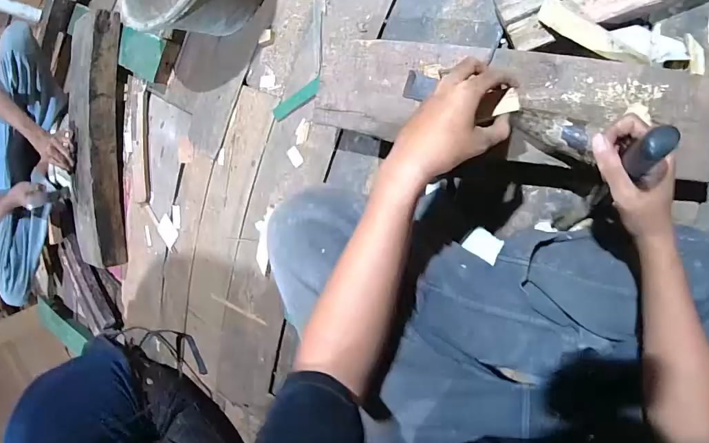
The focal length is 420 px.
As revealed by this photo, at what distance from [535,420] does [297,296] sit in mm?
284

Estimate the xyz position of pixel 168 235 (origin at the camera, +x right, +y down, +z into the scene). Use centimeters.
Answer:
(-43.5, 4.7, 90.9)

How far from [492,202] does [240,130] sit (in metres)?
0.484

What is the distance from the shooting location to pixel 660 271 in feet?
0.982

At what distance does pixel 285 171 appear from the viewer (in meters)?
0.743

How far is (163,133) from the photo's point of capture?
898mm

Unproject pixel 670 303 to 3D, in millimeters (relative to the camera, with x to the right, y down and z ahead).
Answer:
(273, 88, 296)

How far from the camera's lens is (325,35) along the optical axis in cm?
68.7

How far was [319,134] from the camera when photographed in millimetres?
703

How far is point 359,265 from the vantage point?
0.367 m

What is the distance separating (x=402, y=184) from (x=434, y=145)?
44 mm

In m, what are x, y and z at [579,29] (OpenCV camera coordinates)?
(0.288, -0.251, 0.452)

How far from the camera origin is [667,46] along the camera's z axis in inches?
17.64

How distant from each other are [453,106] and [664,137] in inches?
7.22

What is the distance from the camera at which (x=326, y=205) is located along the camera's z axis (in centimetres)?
44.0

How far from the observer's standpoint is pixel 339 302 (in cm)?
36.6
